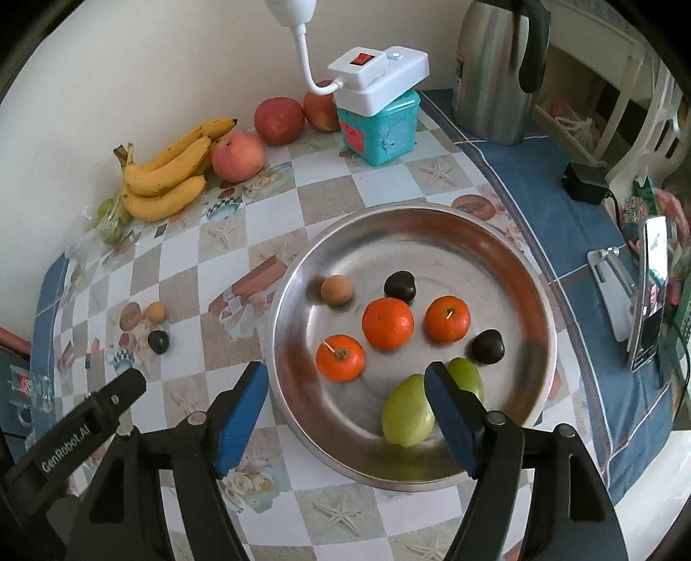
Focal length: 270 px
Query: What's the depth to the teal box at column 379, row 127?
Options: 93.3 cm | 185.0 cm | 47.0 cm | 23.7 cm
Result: 23.7 cm
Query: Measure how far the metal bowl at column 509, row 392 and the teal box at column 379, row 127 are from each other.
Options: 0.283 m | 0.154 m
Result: 0.283 m
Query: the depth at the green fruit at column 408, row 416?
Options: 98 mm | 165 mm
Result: 165 mm
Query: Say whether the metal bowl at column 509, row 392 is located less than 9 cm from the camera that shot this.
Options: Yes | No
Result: No
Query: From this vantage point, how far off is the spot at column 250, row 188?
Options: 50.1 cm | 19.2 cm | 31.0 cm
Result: 31.0 cm
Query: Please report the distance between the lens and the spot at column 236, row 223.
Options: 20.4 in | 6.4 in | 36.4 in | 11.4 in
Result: 11.4 in
